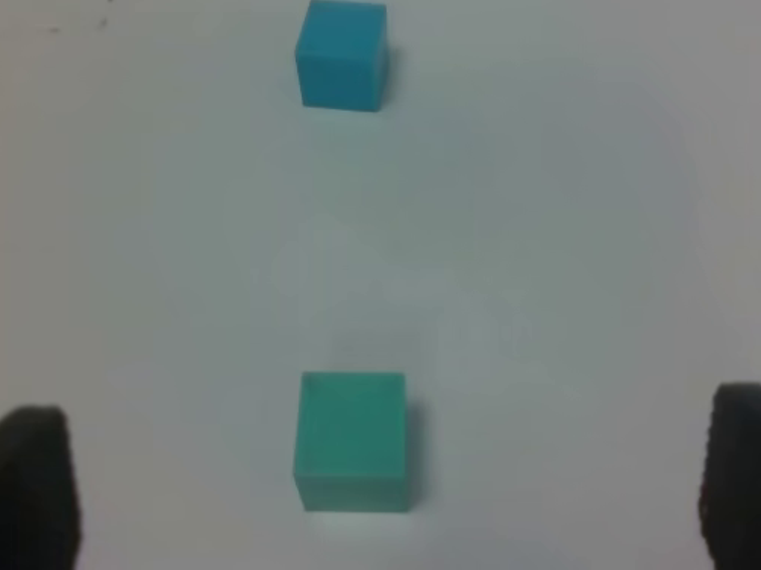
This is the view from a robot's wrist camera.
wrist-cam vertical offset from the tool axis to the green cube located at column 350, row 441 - 0.120 metres down
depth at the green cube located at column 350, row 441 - 0.313 metres
